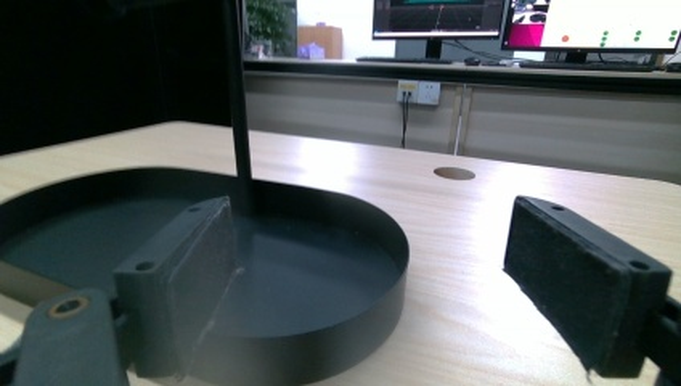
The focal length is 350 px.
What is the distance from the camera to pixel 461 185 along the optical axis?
0.382m

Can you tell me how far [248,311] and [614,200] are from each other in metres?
0.373

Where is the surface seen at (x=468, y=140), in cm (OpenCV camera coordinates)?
(48.9, -20.1, 131.9)

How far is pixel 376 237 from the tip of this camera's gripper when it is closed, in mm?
141

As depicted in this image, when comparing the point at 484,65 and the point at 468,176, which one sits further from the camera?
the point at 484,65

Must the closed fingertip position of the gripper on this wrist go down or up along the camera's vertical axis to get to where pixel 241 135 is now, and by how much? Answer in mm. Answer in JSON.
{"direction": "up", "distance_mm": 53}

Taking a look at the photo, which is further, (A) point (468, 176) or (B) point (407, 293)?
(A) point (468, 176)

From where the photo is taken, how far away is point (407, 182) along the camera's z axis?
39.1 cm

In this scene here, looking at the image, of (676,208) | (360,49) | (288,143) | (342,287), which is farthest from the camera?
(360,49)

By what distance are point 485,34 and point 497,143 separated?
1.841ft

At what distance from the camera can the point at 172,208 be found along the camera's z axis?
30.9 centimetres

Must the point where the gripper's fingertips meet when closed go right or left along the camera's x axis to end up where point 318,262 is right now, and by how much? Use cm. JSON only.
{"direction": "left", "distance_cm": 2.2}

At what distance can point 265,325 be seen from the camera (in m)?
0.179

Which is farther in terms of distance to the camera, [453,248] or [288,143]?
[288,143]

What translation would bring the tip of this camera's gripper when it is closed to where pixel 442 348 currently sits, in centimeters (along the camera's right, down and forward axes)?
(4.2, 6.8, 6.0)

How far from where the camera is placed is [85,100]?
35.59 inches

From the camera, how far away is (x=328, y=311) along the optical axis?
19.0cm

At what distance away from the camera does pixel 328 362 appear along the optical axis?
150 millimetres

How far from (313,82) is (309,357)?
4.765 feet

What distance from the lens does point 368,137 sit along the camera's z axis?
1.475 m

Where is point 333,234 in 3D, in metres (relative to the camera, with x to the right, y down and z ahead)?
(-0.004, 0.031, 0.267)

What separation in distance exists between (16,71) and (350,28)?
1765 mm

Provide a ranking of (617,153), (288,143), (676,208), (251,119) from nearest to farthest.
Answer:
(676,208), (288,143), (617,153), (251,119)

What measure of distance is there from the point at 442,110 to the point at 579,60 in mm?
633

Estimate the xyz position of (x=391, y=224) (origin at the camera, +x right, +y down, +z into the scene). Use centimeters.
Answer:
(3.4, 2.0, 23.0)

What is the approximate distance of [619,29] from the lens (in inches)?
49.35

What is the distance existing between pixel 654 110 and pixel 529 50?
57.1cm
